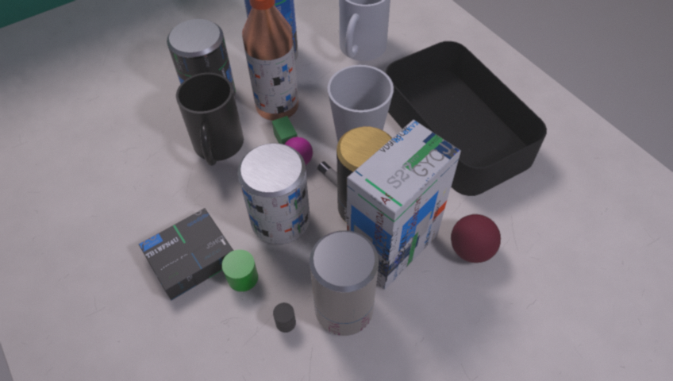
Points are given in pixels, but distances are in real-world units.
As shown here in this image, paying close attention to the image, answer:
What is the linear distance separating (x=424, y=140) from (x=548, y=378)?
0.282m

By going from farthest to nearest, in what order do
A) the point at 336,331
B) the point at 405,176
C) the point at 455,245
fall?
1. the point at 455,245
2. the point at 336,331
3. the point at 405,176

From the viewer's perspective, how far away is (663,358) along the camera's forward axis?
593 millimetres

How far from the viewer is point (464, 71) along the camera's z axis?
811 mm

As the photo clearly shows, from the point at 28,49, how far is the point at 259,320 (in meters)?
0.603

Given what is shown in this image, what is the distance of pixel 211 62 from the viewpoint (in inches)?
28.74

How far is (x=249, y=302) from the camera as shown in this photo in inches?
24.98

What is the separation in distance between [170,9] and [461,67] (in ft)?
1.616

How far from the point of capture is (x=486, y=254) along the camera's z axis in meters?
0.623

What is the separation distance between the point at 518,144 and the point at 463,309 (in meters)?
0.259

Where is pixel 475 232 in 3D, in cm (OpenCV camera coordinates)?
(15.5, 4.7, 61.9)

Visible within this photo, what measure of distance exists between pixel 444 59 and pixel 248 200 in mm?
388

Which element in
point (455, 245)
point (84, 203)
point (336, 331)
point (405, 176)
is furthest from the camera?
point (84, 203)

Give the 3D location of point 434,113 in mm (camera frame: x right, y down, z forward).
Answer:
(139, -109, 790)

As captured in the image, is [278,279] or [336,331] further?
[278,279]

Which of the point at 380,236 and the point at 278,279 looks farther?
the point at 278,279

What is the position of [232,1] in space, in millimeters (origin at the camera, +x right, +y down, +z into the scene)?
(-177, -320, 944)

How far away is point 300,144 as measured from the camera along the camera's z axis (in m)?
0.715

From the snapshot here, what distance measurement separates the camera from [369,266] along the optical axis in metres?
0.523

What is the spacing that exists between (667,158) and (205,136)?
1665 mm

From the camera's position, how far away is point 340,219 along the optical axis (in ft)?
2.283

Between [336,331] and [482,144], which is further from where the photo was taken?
[482,144]

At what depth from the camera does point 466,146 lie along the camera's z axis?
0.756m
